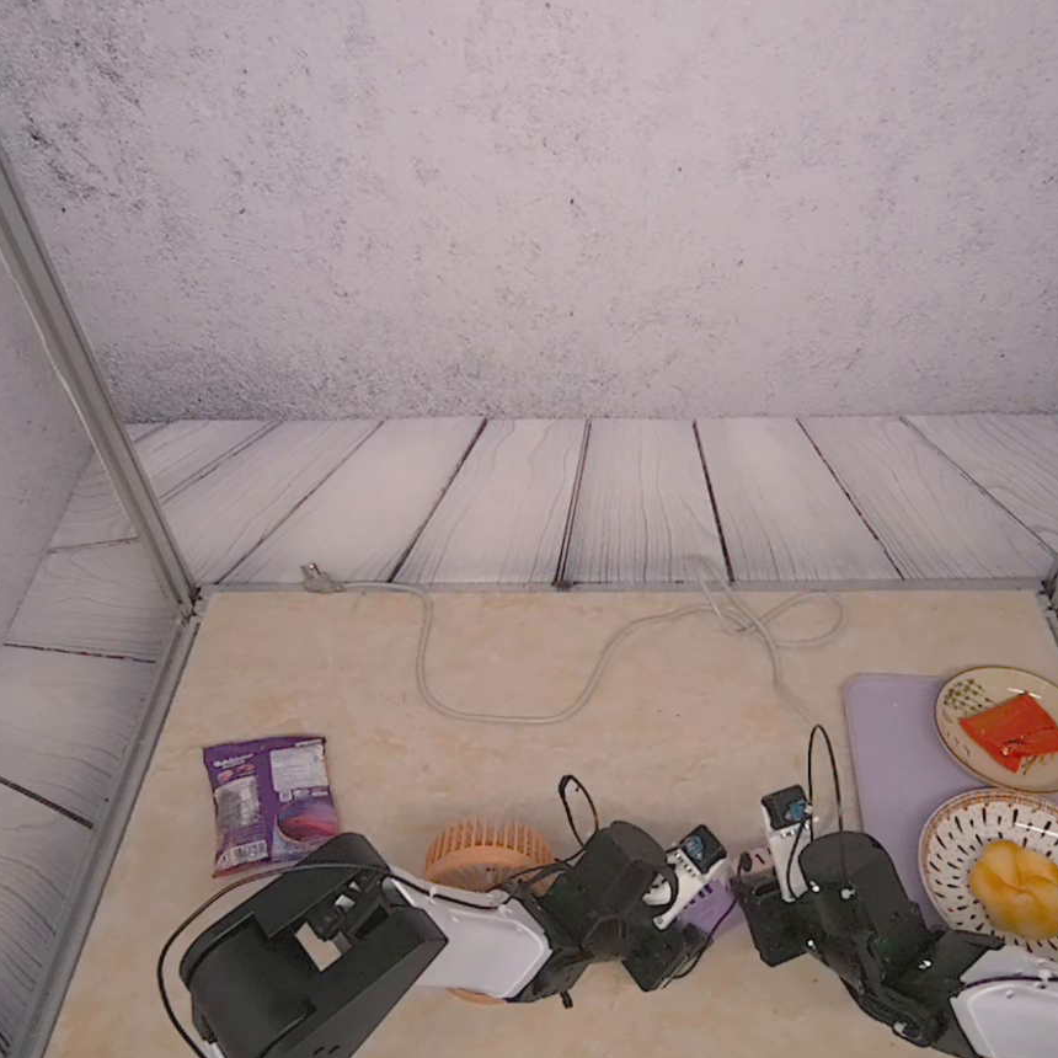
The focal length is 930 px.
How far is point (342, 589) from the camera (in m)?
1.249
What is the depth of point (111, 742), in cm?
110.2
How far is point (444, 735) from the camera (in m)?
1.087
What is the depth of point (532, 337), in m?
1.001
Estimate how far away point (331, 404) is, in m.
1.064
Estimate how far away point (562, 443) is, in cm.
110.0
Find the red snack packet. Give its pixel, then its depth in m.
(1016, 730), 1.052 m
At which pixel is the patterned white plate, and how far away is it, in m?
(973, 821), 0.983 m
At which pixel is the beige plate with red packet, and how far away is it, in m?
(1014, 725), 1.064 m
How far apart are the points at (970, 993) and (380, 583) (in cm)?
90.0
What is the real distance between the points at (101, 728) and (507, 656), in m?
0.478
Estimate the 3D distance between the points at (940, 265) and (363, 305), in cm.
59.5
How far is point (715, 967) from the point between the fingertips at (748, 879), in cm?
9.6
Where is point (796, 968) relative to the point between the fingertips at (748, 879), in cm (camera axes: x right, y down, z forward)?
4.8, 8.9, 0.8
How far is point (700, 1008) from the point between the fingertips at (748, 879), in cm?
12.8
